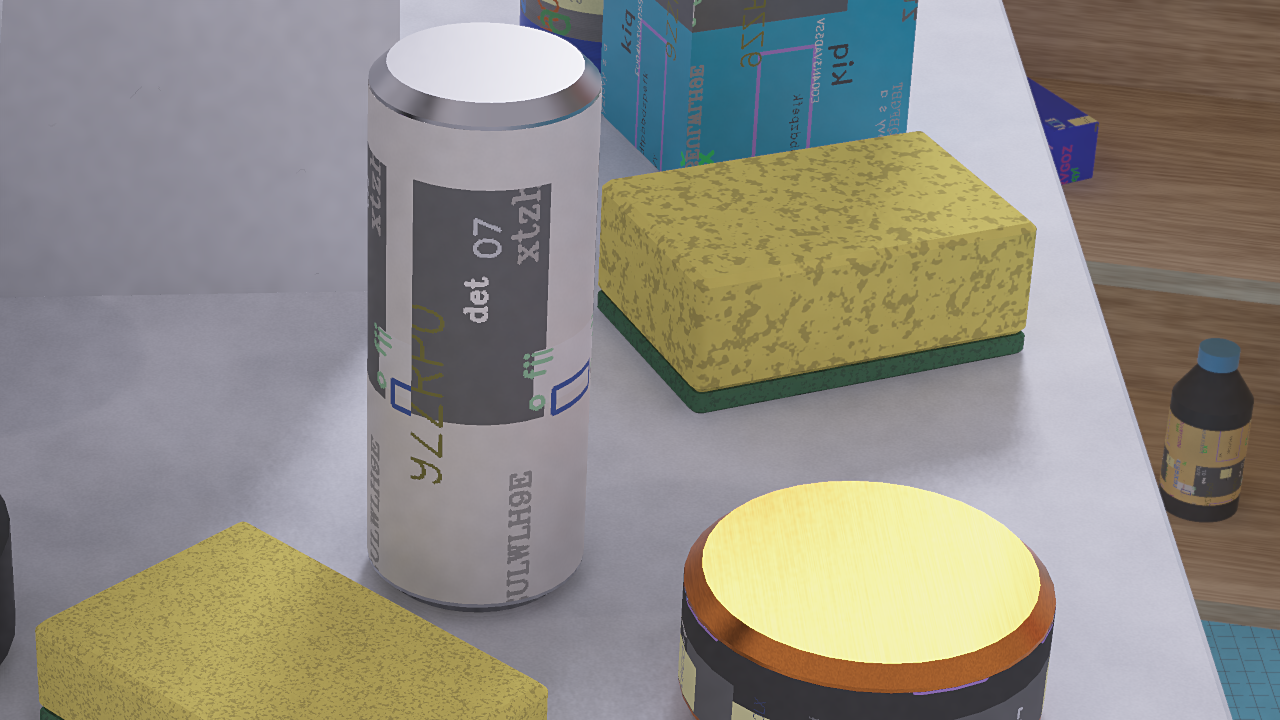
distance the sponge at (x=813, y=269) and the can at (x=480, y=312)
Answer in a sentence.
I'd say 0.150 m.
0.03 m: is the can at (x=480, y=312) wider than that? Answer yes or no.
Yes
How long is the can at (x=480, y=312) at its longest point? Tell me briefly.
0.140 m, roughly.
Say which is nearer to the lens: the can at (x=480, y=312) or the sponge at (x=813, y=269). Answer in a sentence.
The can is closest.
